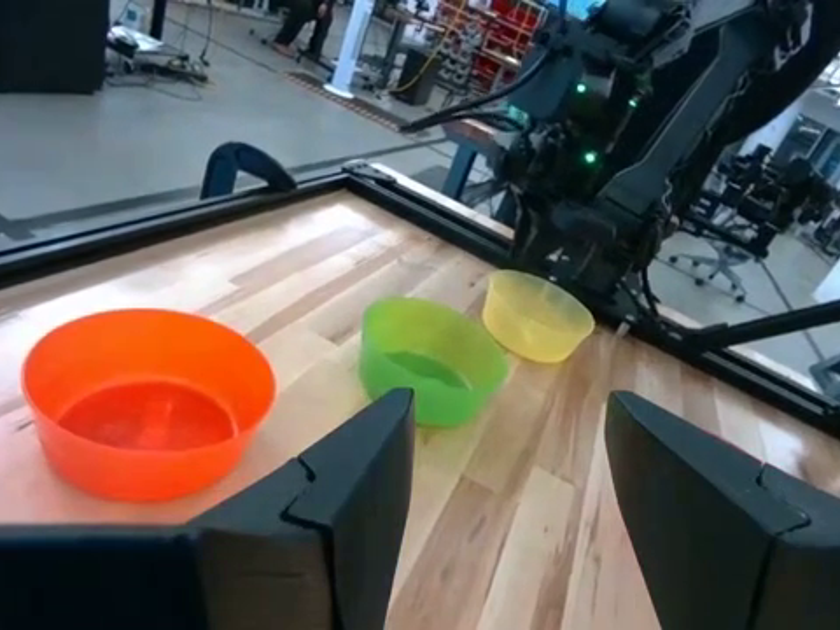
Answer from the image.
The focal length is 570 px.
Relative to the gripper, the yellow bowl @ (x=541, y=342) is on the right.
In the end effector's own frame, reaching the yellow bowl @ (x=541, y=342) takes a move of 2.3 inches right, 6.1 inches down and 16.5 inches forward.
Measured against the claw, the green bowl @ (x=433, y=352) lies left.
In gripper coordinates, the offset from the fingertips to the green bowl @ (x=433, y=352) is 1.7 inches left, 5.4 inches down and 14.0 inches forward.
